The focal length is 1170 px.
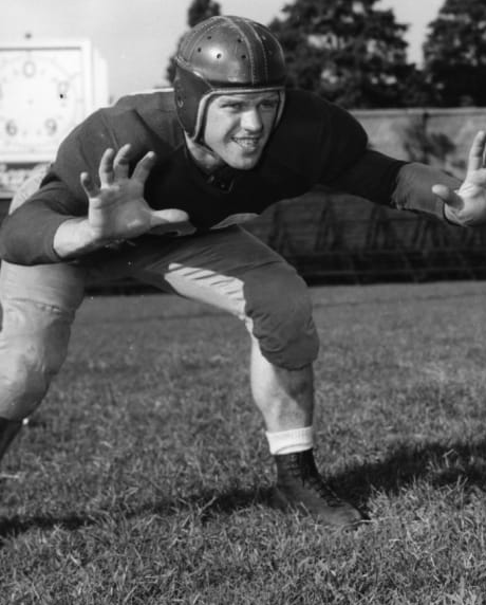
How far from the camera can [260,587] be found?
298 cm

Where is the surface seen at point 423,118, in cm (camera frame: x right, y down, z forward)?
(475, -484, 3095)

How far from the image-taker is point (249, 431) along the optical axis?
5.26 meters

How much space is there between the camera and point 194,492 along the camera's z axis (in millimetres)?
4111

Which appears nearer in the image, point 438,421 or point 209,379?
point 438,421

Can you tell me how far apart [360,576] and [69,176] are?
4.75 feet

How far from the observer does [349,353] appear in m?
8.19

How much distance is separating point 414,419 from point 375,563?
2.24 m

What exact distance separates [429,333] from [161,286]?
5924 millimetres

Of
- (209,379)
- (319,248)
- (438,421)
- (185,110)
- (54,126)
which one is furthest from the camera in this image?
(54,126)

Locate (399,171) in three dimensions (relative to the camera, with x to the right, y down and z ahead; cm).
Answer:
(49, -41, 366)

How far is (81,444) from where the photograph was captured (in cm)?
532

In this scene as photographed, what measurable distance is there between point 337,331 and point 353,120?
688 centimetres

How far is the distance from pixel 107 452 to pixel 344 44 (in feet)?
120

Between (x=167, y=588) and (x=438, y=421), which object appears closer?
(x=167, y=588)

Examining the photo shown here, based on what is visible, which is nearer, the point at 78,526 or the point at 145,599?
the point at 145,599

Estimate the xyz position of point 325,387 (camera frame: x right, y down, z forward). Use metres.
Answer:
(0.46, 0.47, 6.49)

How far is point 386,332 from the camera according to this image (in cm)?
1006

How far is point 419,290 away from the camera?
18762 mm

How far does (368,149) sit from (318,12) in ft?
128

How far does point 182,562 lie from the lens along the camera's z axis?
129 inches

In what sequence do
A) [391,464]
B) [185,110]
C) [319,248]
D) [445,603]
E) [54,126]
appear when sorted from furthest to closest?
1. [54,126]
2. [319,248]
3. [391,464]
4. [185,110]
5. [445,603]

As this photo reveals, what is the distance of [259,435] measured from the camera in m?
5.15
